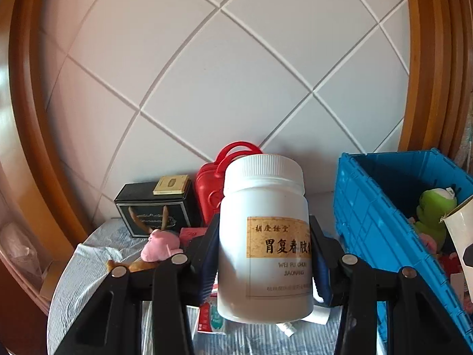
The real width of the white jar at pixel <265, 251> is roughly 43mm.
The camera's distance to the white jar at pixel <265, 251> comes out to 84mm.
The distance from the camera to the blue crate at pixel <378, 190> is 387mm.
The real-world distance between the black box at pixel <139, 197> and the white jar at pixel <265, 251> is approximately 658mm.
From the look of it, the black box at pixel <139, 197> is 599mm from the camera.
